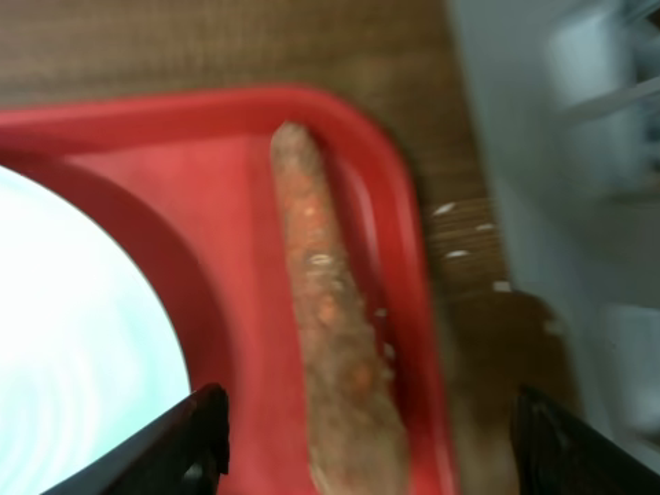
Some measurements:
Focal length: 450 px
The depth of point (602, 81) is 4.8 inches.
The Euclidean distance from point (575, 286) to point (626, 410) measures 1.8 inches.
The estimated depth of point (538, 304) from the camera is 7.6 inches.
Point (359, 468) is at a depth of 6.0 inches.
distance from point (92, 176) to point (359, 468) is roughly 5.4 inches
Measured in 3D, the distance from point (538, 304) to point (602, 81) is 4.1 inches.
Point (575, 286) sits 6.0 inches from the camera.
